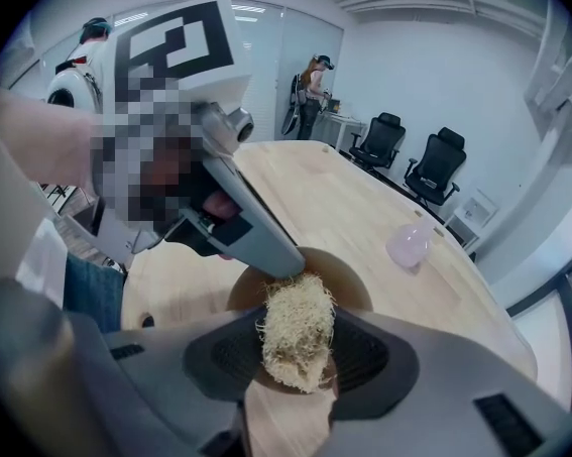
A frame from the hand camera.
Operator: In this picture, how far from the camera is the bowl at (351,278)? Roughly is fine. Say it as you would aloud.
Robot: Four inches.
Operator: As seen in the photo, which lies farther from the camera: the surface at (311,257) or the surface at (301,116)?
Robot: The surface at (301,116).
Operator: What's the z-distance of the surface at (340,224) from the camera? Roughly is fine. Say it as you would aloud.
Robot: Twelve inches.
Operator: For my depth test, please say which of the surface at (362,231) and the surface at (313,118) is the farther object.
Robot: The surface at (313,118).
